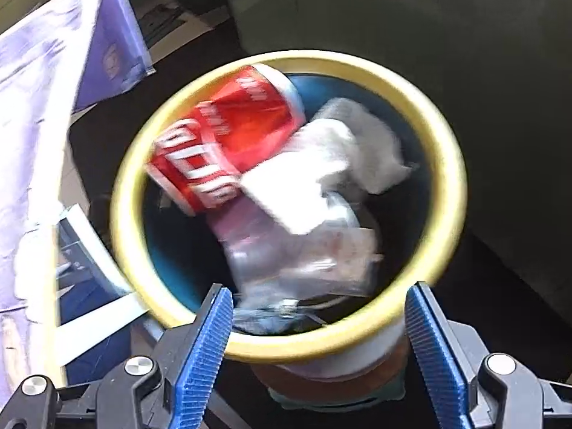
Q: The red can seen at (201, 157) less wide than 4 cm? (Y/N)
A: N
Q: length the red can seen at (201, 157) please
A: 11.5 cm end to end.
